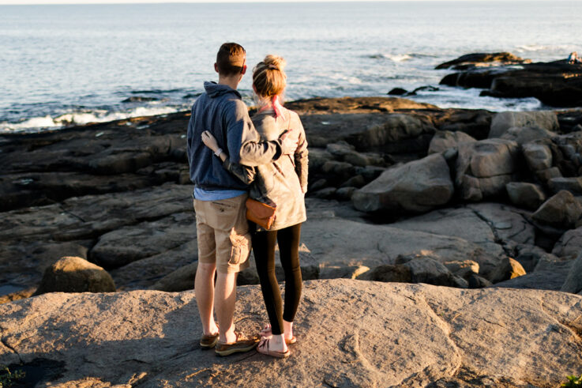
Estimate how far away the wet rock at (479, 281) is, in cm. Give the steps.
Edge pixels: (468, 284), (492, 283)
Physical span ≈ 32.5 cm
Span in pixels = √((492 - 468)² + (284 - 283)²) = 24 px
Focal length ≈ 590 px
Depth = focal length × physical span / span in pixels = 590 × 32.5 / 24 = 799.0 cm
